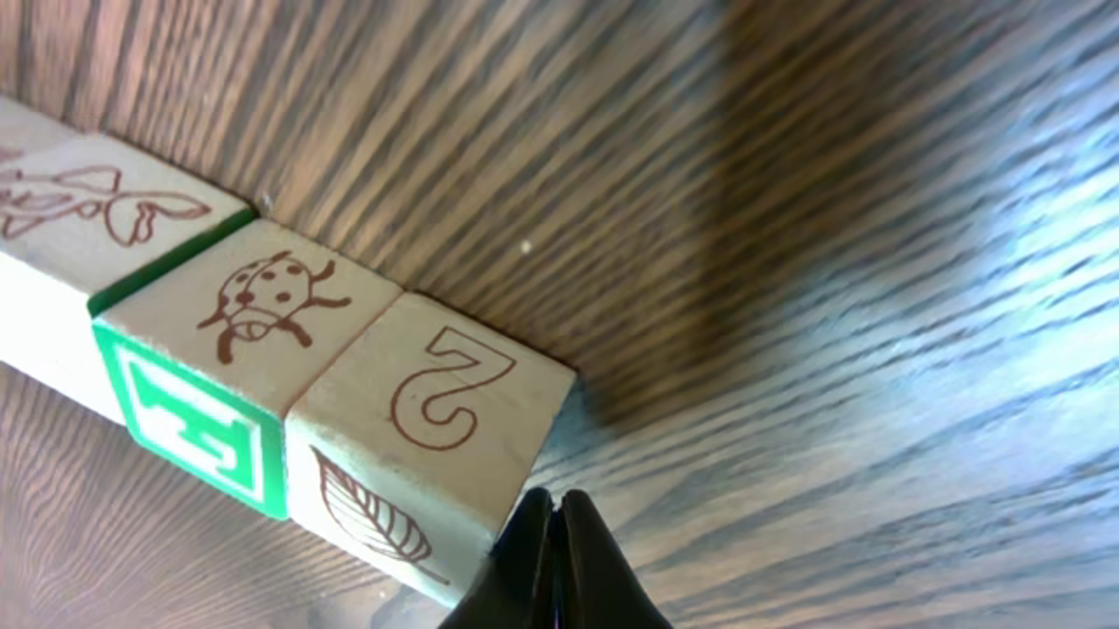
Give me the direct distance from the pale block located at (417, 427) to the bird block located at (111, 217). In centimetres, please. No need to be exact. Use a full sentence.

The distance from the pale block located at (417, 427) to the bird block located at (111, 217) is 6 cm.

